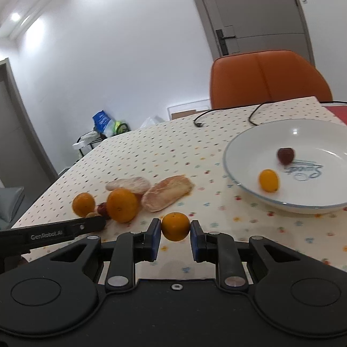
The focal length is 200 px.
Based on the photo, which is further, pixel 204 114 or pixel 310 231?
pixel 204 114

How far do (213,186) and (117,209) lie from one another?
128mm

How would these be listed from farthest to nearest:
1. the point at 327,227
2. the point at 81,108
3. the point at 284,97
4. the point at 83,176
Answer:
the point at 81,108, the point at 284,97, the point at 83,176, the point at 327,227

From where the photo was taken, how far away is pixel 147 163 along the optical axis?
386 millimetres

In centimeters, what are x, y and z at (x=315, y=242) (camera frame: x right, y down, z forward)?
(12.9, 6.2, 13.9)

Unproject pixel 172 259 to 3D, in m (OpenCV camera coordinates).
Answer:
(-0.002, 0.083, 0.179)

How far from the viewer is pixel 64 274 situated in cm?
5.4

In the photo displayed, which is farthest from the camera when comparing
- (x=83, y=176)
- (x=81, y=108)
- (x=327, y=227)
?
(x=81, y=108)

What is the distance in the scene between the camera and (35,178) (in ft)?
7.483

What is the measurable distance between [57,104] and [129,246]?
260.7cm

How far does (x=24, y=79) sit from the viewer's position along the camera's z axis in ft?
6.375

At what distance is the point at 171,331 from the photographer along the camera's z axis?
3.7cm

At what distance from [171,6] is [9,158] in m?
2.484

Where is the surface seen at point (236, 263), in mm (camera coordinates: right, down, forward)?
(24, 34, 67)

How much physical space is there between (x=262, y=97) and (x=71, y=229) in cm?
68.5

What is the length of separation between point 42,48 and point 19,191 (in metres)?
1.765

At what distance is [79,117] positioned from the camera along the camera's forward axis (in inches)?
83.16

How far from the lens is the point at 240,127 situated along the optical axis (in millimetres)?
400

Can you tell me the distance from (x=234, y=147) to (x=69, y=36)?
2.293m

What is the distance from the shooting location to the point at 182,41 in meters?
1.427

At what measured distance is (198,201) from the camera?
0.242m

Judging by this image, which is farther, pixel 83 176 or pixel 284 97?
pixel 284 97

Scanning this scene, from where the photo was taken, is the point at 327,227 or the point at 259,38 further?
the point at 259,38
